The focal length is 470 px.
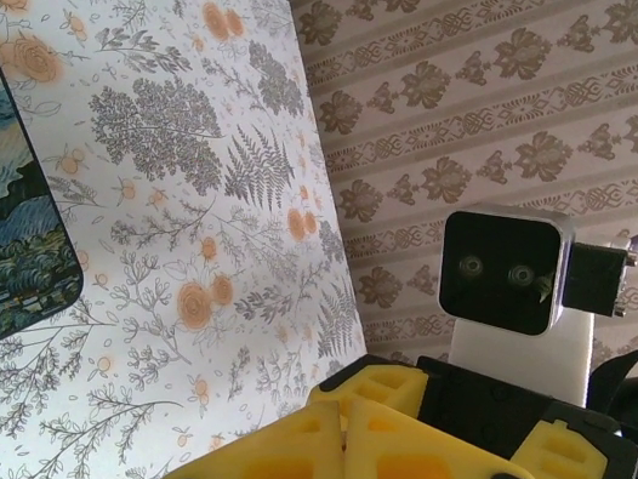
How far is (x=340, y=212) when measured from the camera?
2.510ft

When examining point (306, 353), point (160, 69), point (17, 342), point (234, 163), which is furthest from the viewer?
point (306, 353)

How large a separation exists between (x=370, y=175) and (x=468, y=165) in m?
0.15

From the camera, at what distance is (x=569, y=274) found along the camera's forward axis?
15.5cm

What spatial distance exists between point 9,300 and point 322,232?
0.48 metres

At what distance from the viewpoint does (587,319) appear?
0.15m

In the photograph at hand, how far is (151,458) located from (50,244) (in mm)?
186

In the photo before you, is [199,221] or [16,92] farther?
[199,221]

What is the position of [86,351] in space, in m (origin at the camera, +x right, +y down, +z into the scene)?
(-0.143, 0.069, 0.293)

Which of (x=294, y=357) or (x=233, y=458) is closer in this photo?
(x=233, y=458)

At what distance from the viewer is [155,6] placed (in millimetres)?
420

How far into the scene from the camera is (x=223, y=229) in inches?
17.59

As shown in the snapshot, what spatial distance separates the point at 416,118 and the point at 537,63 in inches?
6.87

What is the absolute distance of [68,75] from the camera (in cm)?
32.3

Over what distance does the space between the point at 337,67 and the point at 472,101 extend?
8.48 inches

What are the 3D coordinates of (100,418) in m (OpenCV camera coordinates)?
(-0.135, 0.111, 0.292)

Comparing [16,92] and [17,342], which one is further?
[16,92]

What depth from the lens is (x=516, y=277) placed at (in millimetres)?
161

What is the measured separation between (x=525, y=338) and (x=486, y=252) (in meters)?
0.04

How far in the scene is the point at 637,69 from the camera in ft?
1.89

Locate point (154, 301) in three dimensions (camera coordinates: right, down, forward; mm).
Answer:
(-121, 46, 351)

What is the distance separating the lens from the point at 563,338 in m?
0.16

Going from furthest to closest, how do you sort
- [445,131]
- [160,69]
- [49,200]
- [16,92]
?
[445,131]
[160,69]
[16,92]
[49,200]
